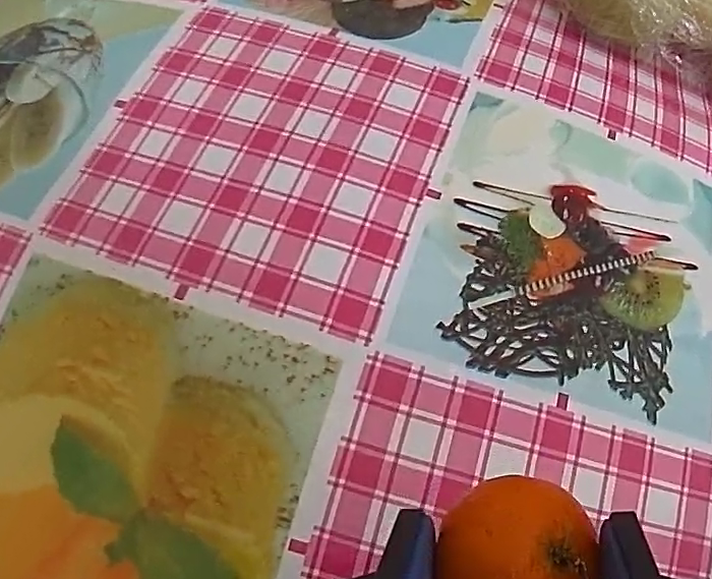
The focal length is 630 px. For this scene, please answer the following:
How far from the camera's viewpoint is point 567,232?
0.705 ft

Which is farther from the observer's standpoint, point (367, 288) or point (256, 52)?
point (256, 52)

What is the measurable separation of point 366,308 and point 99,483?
0.318ft

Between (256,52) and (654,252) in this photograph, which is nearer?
(654,252)

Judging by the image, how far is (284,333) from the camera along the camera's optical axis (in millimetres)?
188

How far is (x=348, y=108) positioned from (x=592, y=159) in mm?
97

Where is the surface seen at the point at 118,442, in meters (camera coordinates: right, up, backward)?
(-0.071, -0.041, -0.170)

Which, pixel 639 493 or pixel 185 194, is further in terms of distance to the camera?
pixel 185 194

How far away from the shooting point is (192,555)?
6.16 inches

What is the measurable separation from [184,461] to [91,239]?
0.270ft

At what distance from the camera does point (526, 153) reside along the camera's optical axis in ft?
0.754

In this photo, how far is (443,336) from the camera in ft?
0.632

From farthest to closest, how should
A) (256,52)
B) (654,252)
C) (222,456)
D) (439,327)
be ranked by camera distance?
(256,52), (654,252), (439,327), (222,456)

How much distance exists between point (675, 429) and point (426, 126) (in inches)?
5.60

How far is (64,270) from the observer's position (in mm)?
193

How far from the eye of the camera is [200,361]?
7.18 inches

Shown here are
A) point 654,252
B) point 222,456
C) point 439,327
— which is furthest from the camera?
point 654,252

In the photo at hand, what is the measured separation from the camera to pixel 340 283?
198mm

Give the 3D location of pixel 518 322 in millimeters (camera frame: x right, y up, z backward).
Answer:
(52, -10, -197)

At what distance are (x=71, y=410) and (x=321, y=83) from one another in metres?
0.148

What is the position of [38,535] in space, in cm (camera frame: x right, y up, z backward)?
(-9.6, -6.5, -15.5)

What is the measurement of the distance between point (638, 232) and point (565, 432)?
8.9 cm

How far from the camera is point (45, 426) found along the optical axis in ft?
0.557
